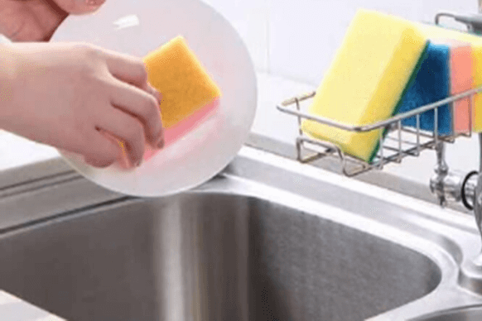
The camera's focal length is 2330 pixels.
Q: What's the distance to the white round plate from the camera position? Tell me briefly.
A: Roughly 1.99 m from the viewpoint.
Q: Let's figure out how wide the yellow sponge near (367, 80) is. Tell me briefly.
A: About 0.06 m across.
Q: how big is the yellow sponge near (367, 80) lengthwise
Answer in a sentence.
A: It's 0.11 m long.
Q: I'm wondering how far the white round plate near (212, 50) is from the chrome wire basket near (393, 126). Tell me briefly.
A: About 0.27 m, straight-line.
